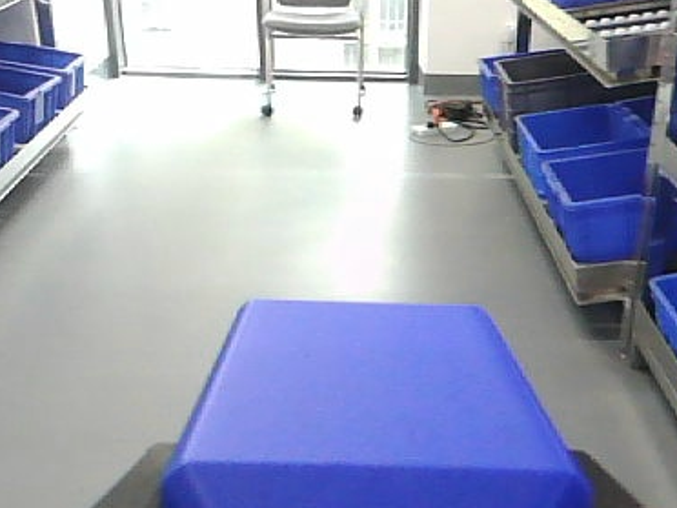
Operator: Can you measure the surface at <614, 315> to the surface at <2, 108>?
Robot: The 3D distance between the surface at <614, 315> and the surface at <2, 108> comes to 201 cm.
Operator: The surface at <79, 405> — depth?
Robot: The camera's distance to the surface at <79, 405> comes out to 204 cm.
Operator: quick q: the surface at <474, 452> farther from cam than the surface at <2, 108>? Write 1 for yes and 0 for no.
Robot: 0
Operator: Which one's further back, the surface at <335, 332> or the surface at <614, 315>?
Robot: From the camera's viewpoint, the farther of the surface at <335, 332> and the surface at <614, 315> is the surface at <614, 315>.
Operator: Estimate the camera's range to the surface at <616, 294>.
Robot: In this image, the depth of the surface at <616, 294> is roughly 221 cm.
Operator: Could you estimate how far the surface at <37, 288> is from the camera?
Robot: From the lens, the surface at <37, 288> is about 261 cm away.
